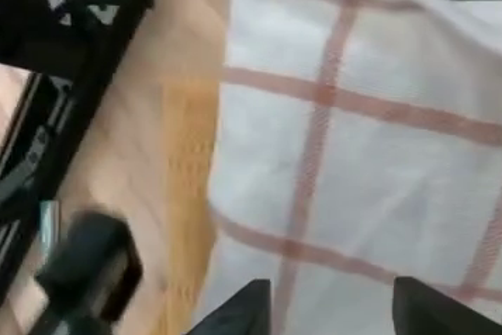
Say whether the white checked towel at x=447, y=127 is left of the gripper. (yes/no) No
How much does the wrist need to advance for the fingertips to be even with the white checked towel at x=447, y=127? Roughly 0.081 metres.
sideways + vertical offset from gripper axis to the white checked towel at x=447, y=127 0.050 metres right / 0.030 metres up.
